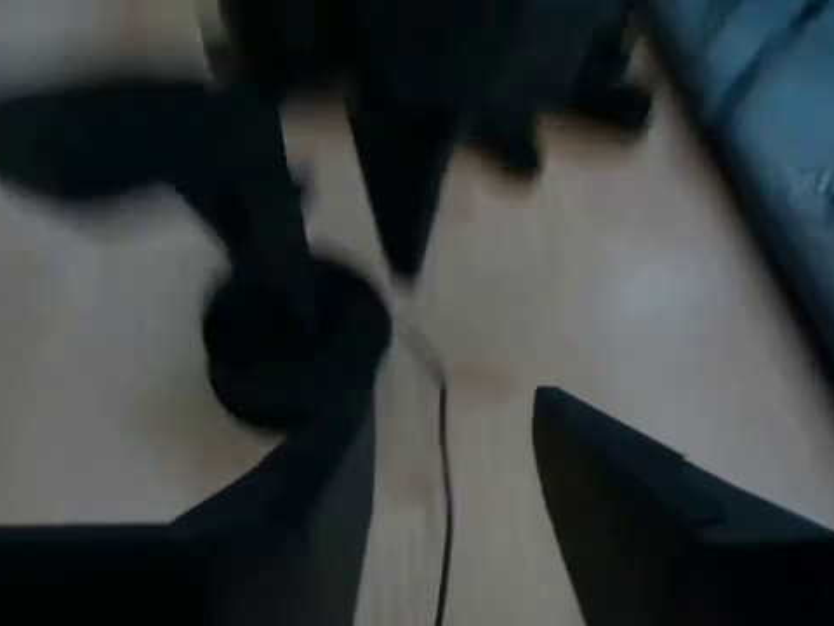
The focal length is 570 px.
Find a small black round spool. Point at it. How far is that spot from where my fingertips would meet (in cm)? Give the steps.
Where the fingertips would meet: pixel (458, 412), depth ≈ 10.9 cm
Small black round spool: pixel (284, 372), depth ≈ 22.7 cm
Ahead = object depth - fingertip depth = 22.7 - 10.9 = 11.8 cm
Right of the fingertips ≈ -5.8 cm
Down from the fingertips ≈ 0.4 cm
Distance = √(ahead² + right² + down²) = √(11.8² + (-5.8)² + 0.4²) = 13.2 cm
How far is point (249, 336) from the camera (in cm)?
23.2
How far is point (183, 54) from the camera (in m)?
0.371
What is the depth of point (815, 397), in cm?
33.2
